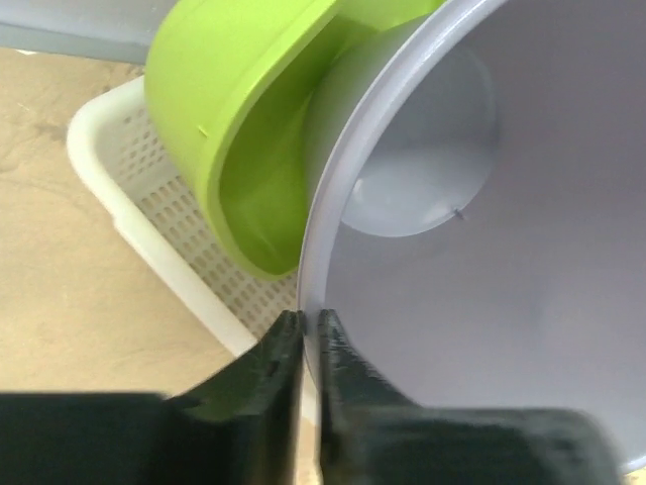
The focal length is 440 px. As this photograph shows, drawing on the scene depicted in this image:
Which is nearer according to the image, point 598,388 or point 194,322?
point 598,388

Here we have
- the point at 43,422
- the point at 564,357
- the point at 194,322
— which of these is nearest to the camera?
the point at 43,422

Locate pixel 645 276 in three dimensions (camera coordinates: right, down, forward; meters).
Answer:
(0.166, 0.017, 0.217)

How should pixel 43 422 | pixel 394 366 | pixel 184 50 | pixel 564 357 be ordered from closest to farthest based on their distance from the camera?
pixel 43 422 < pixel 184 50 < pixel 394 366 < pixel 564 357

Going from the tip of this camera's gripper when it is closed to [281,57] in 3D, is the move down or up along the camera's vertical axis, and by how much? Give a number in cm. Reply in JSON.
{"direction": "up", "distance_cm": 8.6}

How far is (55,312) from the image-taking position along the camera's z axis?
11.73 inches

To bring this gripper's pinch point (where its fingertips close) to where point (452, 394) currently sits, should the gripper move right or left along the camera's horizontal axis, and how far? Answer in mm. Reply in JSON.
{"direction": "right", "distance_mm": 66}

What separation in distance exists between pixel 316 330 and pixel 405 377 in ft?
0.325

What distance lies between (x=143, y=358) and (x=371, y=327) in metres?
0.200

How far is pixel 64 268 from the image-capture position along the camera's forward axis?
31.0 cm

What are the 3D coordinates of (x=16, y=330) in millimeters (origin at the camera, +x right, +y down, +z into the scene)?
(-198, 57, 282)

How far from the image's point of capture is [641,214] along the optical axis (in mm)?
217

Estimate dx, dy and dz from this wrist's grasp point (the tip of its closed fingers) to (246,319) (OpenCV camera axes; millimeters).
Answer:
(-63, 42, 235)

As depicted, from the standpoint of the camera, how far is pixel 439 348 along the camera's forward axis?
219mm

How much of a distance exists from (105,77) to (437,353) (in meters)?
0.351

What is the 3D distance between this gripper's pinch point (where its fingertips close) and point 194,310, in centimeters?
12.3

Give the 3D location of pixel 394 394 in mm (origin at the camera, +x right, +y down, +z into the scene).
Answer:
(13, 27, 78)

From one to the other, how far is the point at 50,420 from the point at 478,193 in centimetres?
25.8

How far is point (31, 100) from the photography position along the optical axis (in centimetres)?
33.2

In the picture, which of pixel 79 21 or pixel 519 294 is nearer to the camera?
pixel 519 294

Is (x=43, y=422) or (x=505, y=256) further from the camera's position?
(x=505, y=256)

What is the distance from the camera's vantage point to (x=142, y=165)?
31.9 cm

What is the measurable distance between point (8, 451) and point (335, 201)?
0.329 feet

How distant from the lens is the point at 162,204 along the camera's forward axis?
0.369 meters

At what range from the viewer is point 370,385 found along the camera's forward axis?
0.082 m

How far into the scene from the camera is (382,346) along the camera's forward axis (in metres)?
0.202
